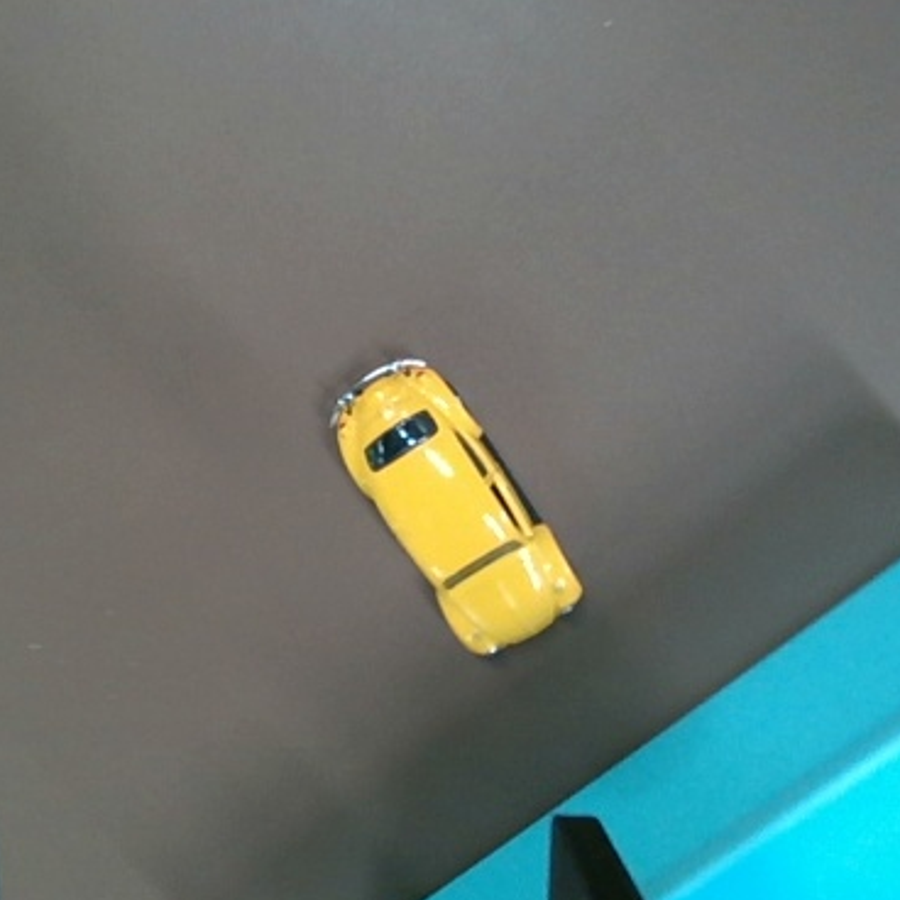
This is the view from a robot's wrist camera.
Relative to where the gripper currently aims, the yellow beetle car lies 0.037 metres right and 0.055 metres up.
